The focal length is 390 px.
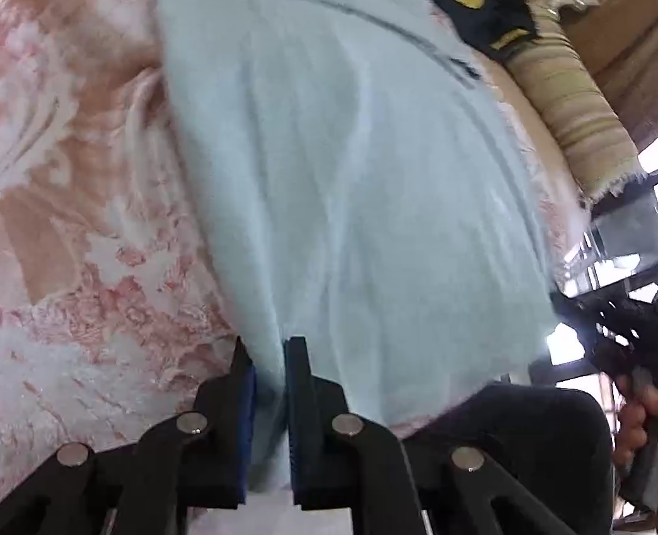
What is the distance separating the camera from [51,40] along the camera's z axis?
122 millimetres

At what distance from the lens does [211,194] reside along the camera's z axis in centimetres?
12.8

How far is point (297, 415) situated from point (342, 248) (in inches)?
3.40

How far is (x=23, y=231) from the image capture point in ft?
0.30

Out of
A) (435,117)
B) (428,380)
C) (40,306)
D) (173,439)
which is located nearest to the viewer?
(173,439)

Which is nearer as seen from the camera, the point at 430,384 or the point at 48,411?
the point at 48,411

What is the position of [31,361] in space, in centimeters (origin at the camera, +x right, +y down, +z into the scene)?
(-8.3, 2.8, 8.4)

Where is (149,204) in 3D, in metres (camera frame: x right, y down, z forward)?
(-0.061, -0.022, 0.123)

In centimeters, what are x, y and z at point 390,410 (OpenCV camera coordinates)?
(2.8, 6.1, 15.8)

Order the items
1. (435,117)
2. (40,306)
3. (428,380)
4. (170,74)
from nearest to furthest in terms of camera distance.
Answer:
1. (40,306)
2. (170,74)
3. (428,380)
4. (435,117)

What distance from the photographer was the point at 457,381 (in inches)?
7.38

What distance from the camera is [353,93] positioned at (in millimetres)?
196

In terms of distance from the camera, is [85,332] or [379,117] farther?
[379,117]

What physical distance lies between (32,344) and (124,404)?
0.109 ft

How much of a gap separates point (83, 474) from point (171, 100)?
0.428ft

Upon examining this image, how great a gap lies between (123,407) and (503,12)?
944mm

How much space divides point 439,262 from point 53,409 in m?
0.18

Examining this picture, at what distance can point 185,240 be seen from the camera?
0.12 metres

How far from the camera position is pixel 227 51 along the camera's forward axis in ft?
0.53

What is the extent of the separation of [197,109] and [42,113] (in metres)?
0.06

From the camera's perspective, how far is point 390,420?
0.16 meters

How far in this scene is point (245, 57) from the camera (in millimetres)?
165
